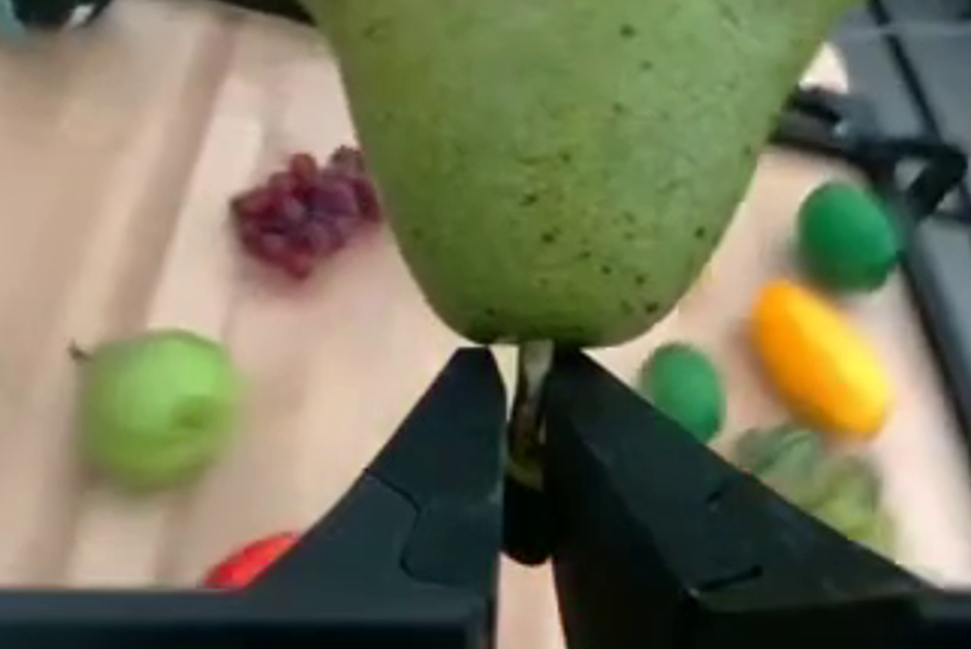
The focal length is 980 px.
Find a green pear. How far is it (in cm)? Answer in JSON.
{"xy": [161, 381], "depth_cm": 45.0}
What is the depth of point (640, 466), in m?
0.075
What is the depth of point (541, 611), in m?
0.497
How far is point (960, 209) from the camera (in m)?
2.352
